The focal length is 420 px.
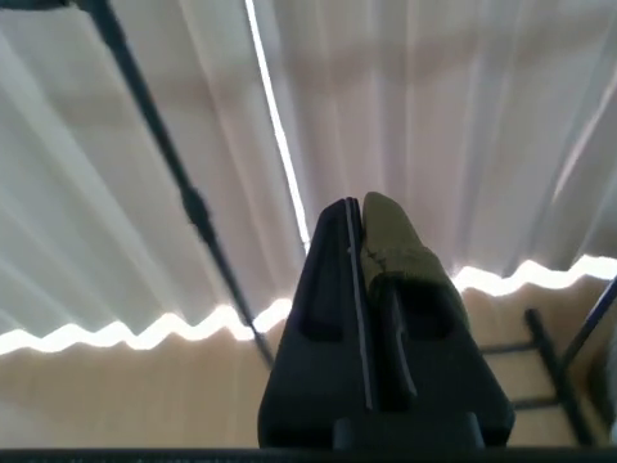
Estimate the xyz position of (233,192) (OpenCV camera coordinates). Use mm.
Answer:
(-167, -87, 938)

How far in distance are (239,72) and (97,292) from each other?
2.746ft

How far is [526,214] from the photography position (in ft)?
3.359

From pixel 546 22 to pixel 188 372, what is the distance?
1241mm

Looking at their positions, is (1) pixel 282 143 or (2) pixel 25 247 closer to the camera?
(1) pixel 282 143

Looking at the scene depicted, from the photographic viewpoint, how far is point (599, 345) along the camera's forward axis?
3.443ft

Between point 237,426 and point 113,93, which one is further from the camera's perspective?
point 237,426

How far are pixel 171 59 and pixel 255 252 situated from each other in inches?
20.93

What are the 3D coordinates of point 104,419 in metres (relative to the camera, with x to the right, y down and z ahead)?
(-0.588, 0.545, 1.215)

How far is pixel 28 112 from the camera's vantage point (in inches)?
30.91

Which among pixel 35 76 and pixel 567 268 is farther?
pixel 567 268

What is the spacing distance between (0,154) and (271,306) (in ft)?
2.584

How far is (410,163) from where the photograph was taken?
35.34 inches

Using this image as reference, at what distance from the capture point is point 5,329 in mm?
1377

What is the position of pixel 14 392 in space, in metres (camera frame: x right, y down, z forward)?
(-0.907, 0.500, 1.310)

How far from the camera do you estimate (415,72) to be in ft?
2.426

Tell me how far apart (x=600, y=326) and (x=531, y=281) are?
0.783ft

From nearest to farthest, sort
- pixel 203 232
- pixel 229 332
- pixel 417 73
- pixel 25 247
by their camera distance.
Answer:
1. pixel 203 232
2. pixel 417 73
3. pixel 25 247
4. pixel 229 332

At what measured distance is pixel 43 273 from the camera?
1.155m

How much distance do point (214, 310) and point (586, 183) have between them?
1.092 meters

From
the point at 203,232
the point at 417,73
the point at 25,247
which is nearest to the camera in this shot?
the point at 203,232

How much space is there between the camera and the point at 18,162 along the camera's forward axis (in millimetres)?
868

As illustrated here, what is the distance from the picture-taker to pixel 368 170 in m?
0.911
